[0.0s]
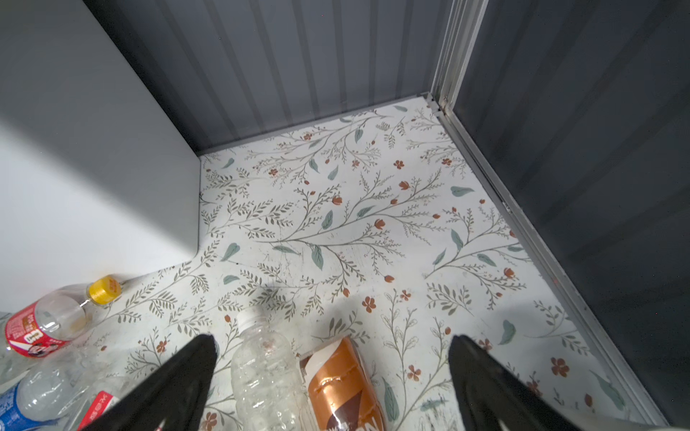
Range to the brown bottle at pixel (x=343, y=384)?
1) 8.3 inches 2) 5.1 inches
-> 1
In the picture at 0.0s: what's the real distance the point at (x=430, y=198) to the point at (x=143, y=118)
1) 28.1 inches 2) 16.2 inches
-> 2
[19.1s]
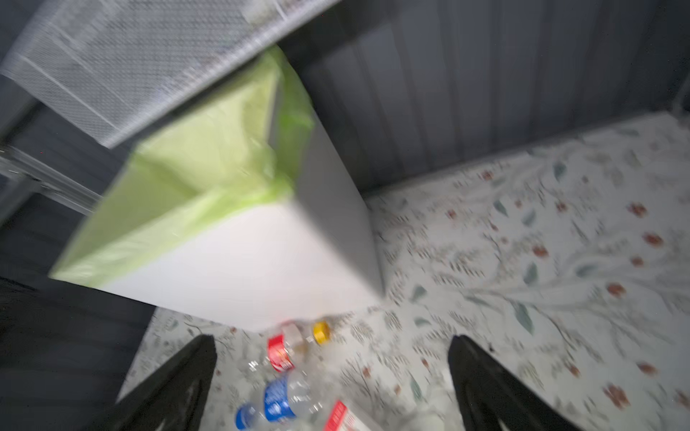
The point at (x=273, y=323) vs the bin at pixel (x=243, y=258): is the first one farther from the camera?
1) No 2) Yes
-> 2
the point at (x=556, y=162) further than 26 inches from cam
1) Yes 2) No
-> 2
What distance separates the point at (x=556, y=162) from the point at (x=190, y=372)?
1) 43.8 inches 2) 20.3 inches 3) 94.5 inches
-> 2
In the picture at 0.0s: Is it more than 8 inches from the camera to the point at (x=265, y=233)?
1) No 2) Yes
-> 2
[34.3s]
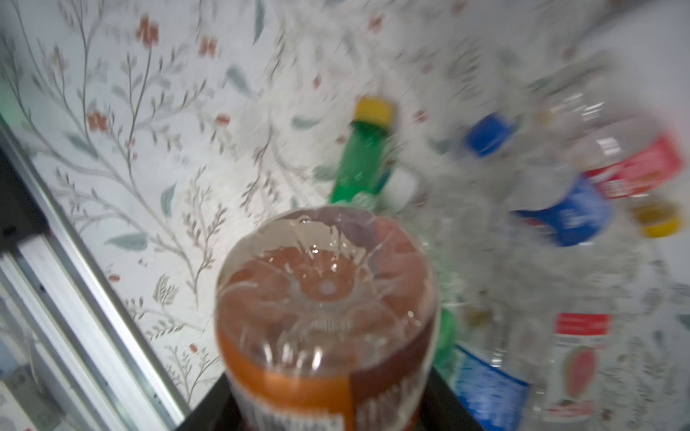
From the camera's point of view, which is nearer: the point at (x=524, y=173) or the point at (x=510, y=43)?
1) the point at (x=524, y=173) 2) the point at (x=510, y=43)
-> 1
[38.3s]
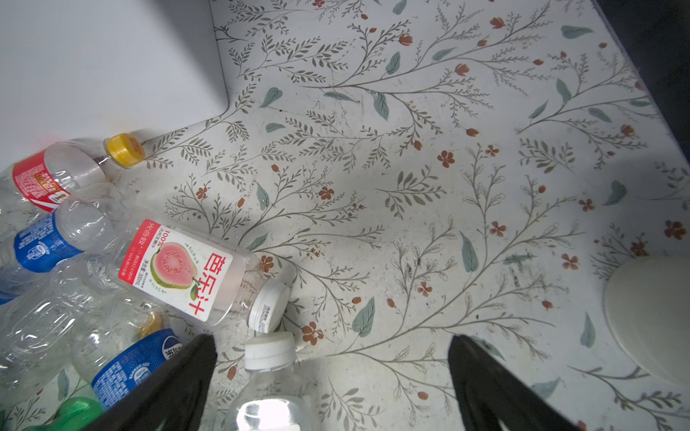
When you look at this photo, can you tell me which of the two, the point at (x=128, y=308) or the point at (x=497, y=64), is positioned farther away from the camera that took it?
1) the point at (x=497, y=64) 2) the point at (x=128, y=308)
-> 1
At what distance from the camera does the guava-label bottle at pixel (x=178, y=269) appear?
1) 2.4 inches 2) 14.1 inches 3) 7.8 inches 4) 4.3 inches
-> 3
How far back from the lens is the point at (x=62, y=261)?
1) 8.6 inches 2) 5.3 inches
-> 1
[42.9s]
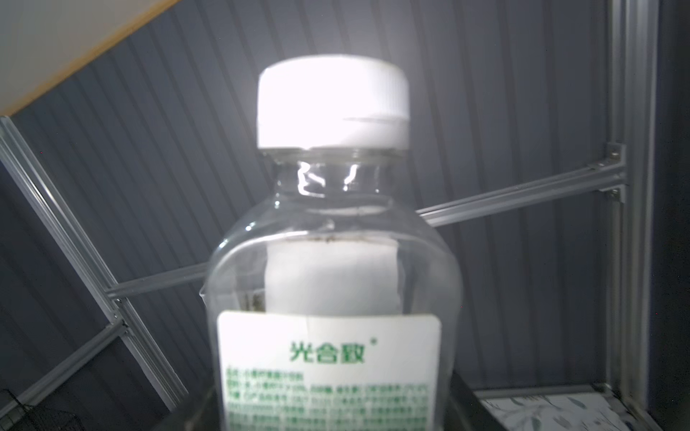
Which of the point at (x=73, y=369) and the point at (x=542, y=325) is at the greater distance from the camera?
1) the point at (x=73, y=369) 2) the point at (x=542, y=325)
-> 1
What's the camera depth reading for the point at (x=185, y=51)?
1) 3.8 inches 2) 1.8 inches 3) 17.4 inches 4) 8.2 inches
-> 3
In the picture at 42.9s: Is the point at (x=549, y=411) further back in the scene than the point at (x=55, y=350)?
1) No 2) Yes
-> 1
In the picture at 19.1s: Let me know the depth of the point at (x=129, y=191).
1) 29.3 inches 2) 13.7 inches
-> 2
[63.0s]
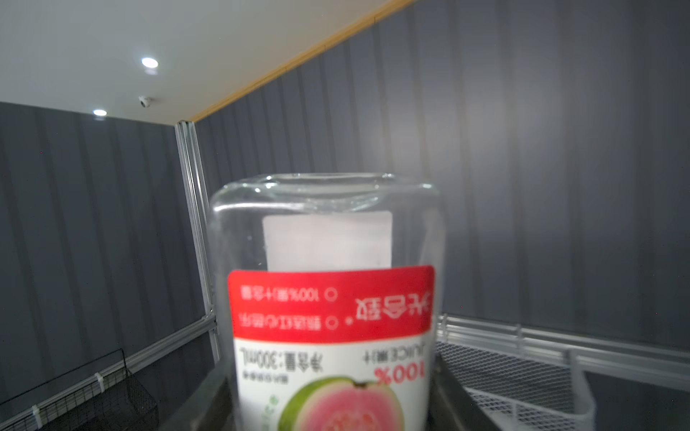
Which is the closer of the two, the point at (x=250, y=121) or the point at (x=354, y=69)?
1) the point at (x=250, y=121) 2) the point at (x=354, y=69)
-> 2
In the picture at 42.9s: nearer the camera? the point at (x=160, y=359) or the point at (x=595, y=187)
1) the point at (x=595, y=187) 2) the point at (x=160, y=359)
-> 1
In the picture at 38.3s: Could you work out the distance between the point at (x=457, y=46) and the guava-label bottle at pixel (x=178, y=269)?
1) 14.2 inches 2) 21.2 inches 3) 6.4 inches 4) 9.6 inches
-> 1
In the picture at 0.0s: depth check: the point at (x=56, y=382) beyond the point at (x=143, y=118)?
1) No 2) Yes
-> 1
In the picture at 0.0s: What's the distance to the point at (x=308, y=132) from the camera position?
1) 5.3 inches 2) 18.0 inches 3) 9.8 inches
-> 2
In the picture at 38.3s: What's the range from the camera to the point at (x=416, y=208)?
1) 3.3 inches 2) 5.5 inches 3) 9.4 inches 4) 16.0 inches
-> 3
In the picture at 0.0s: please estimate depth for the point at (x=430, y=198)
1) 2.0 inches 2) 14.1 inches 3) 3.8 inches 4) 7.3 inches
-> 2
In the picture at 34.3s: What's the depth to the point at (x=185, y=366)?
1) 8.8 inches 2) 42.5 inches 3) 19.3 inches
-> 1
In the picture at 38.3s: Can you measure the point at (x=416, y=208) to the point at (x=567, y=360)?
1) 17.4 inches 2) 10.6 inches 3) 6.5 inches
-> 3
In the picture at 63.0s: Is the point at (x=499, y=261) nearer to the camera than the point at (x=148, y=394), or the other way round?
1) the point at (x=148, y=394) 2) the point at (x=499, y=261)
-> 2
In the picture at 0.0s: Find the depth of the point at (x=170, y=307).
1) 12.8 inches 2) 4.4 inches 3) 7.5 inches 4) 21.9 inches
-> 1
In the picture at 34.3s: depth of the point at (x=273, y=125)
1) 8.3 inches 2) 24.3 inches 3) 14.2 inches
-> 1
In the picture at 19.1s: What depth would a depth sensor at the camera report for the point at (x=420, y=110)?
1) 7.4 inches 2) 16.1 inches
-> 2
